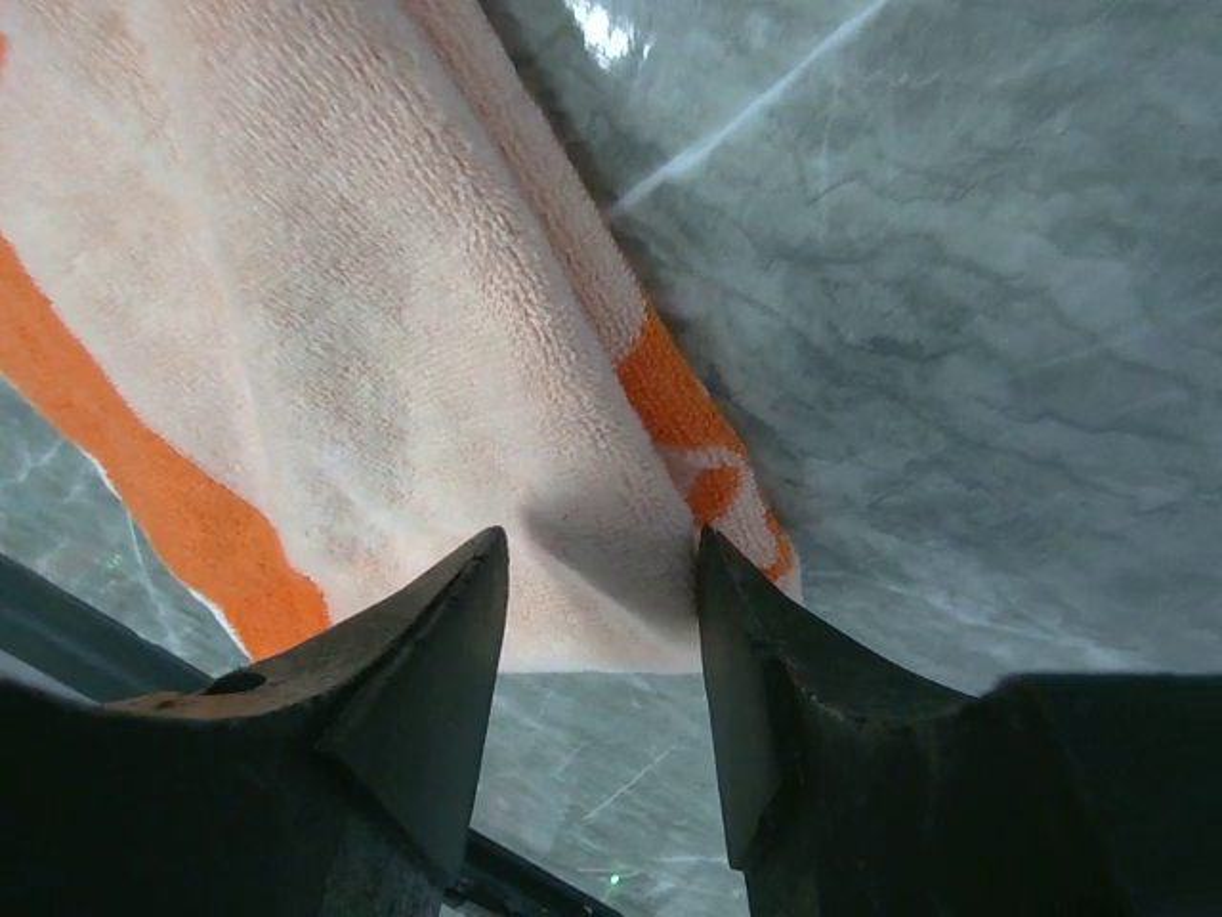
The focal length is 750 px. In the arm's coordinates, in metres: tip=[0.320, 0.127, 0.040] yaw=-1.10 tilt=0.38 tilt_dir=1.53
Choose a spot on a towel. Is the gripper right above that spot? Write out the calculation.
Towel: at (319, 295)
Where the gripper would land: (608, 529)
Offset right in the image ≈ -0.063 m
Offset up in the image ≈ 0.040 m
Image right, in the arm's axes = (cos(yaw), sin(yaw)) = (cos(-1.10), sin(-1.10)) = (0.454, -0.891)
Image up, in the arm's axes = (-sin(yaw), cos(yaw)) = (0.891, 0.454)
Move = offset right × image right + offset up × image up = -0.063 × (0.454, -0.891) + 0.040 × (0.891, 0.454) = (0.007, 0.074) m
Goal = tip + move = (0.320, 0.127) + (0.007, 0.074) = (0.327, 0.201) m
Length of the move = √(0.007² + 0.074²) = 0.074 m
Lined up (within 0.02 m)? 0.074 ≥ 0.02, so no
